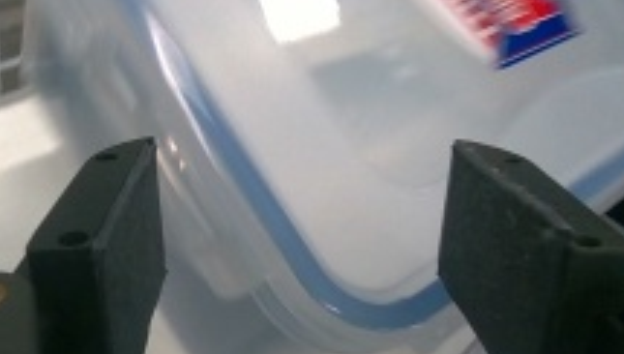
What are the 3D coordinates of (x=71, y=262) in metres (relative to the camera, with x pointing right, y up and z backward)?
(-0.030, -0.011, -0.075)

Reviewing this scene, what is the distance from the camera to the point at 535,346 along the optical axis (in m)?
0.087

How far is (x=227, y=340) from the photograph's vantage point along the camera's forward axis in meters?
0.373

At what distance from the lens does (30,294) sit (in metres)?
0.071

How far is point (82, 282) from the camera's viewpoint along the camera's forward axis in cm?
7.6

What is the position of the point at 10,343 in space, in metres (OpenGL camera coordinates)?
(-0.031, -0.017, -0.062)

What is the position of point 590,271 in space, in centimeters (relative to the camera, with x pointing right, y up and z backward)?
(3.5, -1.2, -8.2)

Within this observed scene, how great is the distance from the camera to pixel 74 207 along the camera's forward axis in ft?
0.282

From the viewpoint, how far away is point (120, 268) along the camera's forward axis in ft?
0.275

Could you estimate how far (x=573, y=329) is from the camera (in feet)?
0.277

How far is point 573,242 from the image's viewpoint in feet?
0.271

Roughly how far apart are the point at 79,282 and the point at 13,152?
430 mm

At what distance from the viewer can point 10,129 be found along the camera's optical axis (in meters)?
0.473
